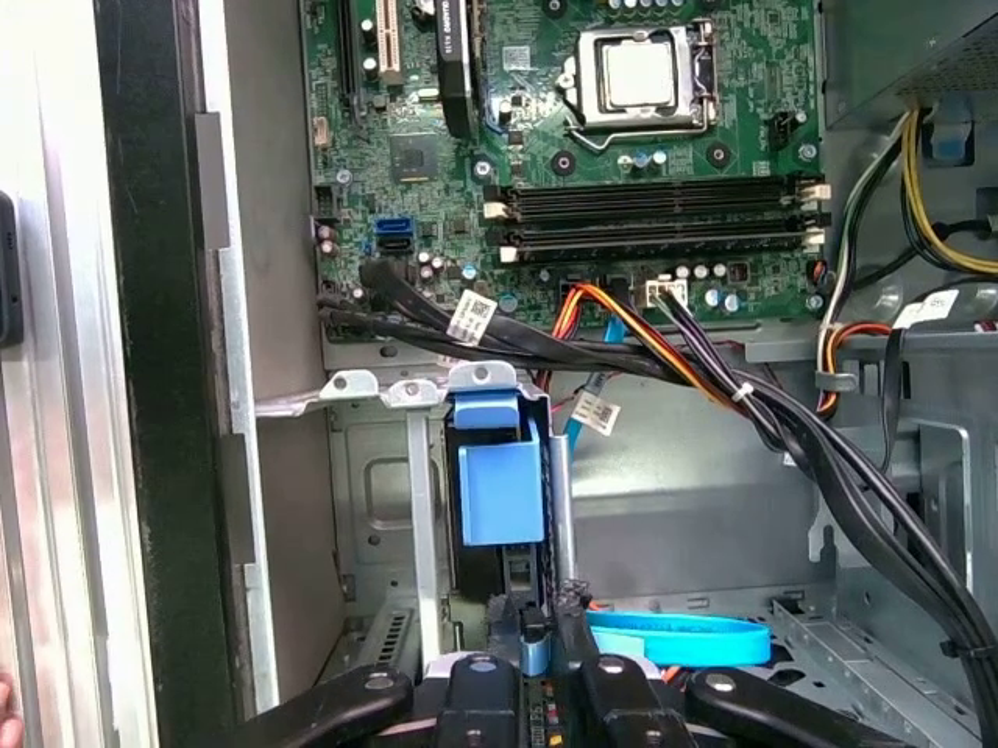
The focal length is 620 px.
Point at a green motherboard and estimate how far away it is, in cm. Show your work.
Position in the image: (385, 156)
Endpoints: (312, 163), (819, 163)
Size in pixels = 819 − 312 = 507 px
True size ≈ 24.3 cm
Depth = focal length × true size / size in pixels = 620 × 24.3 / 507 = 29.7 cm
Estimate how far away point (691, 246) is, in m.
0.283
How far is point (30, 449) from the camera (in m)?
0.314
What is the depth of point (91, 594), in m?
0.319
